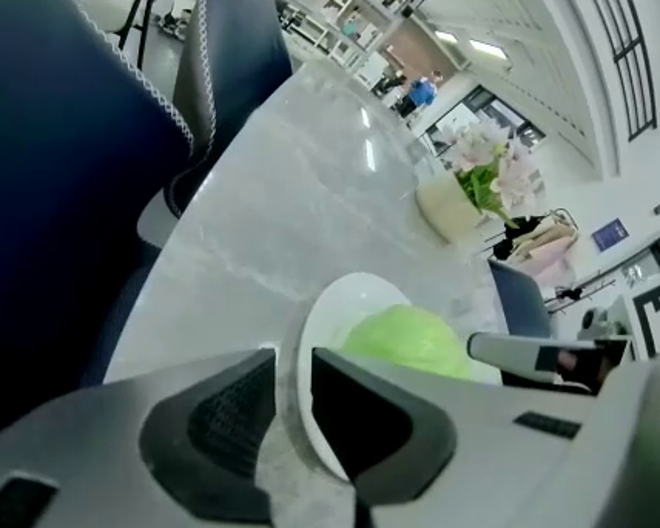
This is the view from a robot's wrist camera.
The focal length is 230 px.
the point at [258, 203] depth from viewpoint (millimeters) = 166
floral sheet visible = no
white plate visible = yes
